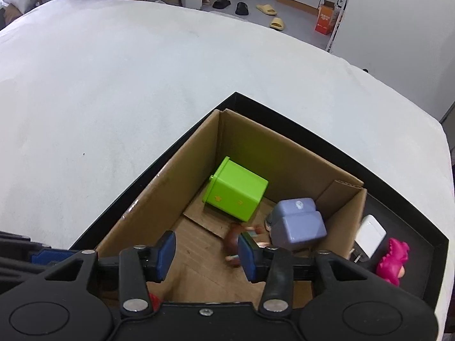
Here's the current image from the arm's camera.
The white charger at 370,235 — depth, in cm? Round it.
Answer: 24cm
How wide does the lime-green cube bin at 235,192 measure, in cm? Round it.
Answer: 5cm
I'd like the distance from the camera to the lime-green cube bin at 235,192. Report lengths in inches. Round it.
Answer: 9in
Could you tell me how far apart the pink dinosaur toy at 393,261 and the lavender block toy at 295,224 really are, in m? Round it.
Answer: 0.15m
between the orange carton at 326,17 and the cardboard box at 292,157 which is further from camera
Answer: the orange carton
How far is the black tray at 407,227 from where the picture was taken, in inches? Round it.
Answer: 10in
